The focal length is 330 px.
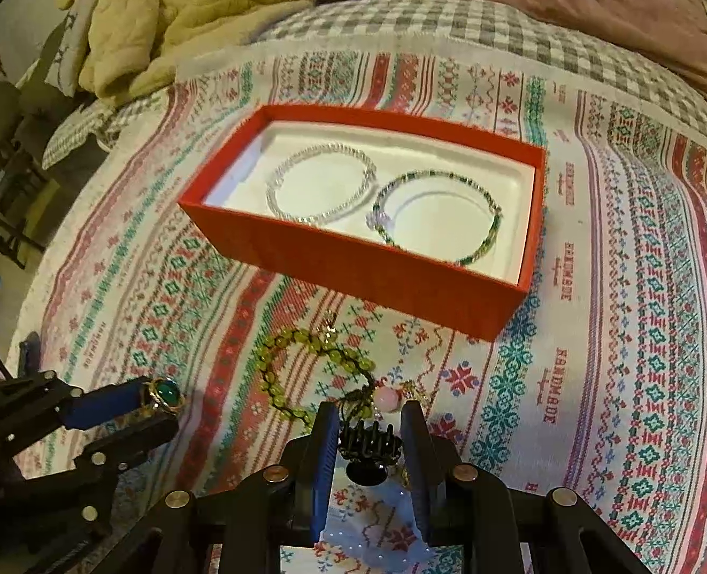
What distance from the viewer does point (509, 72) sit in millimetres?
233

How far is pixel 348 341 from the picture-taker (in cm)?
16.6

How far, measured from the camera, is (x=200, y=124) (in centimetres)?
31.9

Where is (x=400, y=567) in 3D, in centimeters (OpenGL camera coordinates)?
(2.1, -13.0, -11.1)

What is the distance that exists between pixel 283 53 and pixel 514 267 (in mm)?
341

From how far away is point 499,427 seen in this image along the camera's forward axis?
0.437 feet

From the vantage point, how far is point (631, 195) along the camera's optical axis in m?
0.173

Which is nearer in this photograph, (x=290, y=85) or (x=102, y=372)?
(x=102, y=372)

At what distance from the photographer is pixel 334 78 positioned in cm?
29.3

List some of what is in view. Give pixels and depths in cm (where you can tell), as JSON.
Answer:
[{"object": "pink bead", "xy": [388, 397], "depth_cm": 14.9}, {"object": "small black toothed clip", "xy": [369, 442], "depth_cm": 11.7}, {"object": "clear bead bracelet", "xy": [321, 186]}]

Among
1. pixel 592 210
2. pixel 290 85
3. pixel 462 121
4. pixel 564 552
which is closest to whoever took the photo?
pixel 564 552

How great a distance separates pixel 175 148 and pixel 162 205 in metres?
0.098

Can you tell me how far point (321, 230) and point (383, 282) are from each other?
0.123ft

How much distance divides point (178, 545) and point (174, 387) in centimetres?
12.1

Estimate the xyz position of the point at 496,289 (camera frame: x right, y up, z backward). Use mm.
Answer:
(52, 0, -114)

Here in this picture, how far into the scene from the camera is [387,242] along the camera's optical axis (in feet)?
0.489

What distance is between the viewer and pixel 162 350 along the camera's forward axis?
18.4 cm

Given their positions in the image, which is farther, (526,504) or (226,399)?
(226,399)
